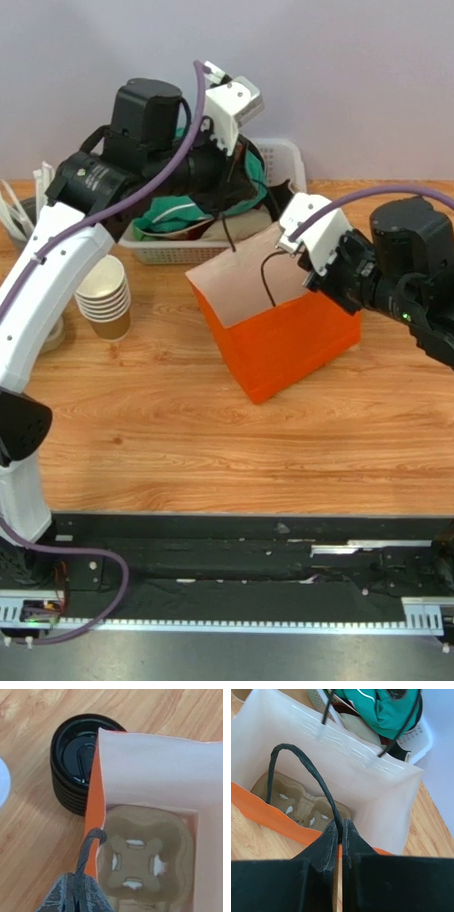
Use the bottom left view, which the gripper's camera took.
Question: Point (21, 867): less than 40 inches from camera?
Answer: yes

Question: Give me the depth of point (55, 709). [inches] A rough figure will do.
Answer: 23 inches

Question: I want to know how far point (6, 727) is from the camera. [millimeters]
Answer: 556 millimeters

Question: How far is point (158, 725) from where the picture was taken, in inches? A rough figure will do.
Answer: 23 inches

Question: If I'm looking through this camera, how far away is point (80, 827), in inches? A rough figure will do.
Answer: 21 inches

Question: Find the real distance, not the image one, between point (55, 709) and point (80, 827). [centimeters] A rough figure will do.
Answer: 16 centimeters

